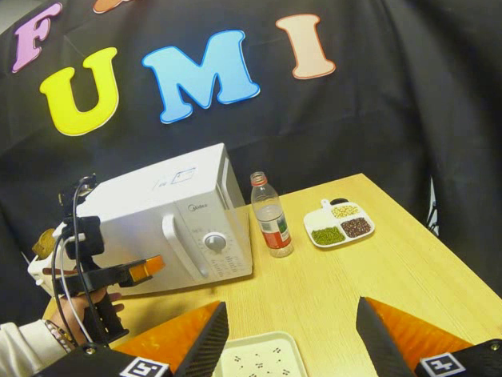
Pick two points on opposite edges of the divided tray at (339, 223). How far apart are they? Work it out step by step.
Physical size ≈ 16.1 cm
Opposite edges: (306, 231), (365, 212)
Size in pixels = √((365 - 306)² + (231 - 212)²) = 62 px
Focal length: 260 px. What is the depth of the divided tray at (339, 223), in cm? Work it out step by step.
Distance = focal length × physical size / size in pixels = 260 × 16.1 / 62 = 67.5 cm
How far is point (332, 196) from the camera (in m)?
0.759
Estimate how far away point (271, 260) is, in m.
0.564
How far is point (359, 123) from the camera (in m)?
0.774
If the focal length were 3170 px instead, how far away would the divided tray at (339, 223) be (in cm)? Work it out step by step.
Distance = focal length × physical size / size in pixels = 3170 × 16.1 / 62 = 823.2 cm
